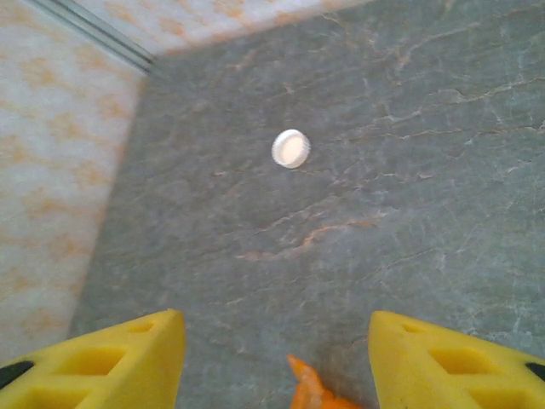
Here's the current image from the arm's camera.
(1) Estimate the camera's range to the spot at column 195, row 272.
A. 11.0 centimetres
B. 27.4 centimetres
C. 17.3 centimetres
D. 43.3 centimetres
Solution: D. 43.3 centimetres
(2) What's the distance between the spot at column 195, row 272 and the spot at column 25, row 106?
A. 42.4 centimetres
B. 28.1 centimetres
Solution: A. 42.4 centimetres
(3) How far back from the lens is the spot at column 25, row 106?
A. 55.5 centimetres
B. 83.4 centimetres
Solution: A. 55.5 centimetres
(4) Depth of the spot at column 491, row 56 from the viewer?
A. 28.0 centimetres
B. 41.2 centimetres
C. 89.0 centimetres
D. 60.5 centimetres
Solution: A. 28.0 centimetres
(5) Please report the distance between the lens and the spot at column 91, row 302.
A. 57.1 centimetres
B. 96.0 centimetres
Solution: A. 57.1 centimetres
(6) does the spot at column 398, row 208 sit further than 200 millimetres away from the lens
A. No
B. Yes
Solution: B. Yes
